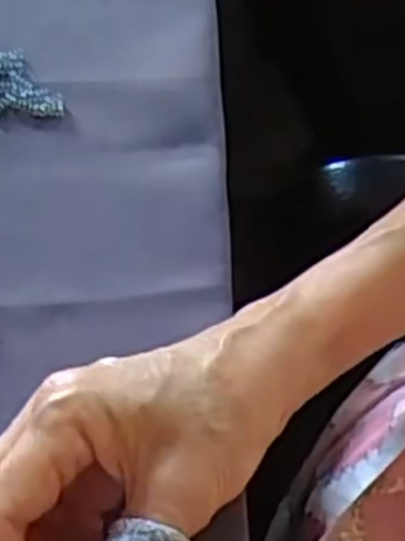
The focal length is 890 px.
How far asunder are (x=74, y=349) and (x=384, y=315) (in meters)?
0.121

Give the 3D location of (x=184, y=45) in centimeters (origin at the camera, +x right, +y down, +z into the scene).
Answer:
(-0.9, -10.7, 42.2)

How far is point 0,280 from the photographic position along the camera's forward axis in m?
0.360

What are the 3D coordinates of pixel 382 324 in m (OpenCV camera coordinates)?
(0.062, 0.019, 0.318)

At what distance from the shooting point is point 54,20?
430 millimetres

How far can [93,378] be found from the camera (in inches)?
10.65

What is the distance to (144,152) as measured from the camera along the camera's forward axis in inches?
15.57

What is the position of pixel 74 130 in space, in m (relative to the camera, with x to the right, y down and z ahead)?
(-0.058, -0.063, 0.397)

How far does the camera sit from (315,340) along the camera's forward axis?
0.301 meters

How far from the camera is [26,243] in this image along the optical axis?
0.370 meters

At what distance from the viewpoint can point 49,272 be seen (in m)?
0.366

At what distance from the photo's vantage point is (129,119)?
0.402 m

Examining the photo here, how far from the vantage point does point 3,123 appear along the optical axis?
1.292 feet

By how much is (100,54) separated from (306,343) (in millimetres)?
194
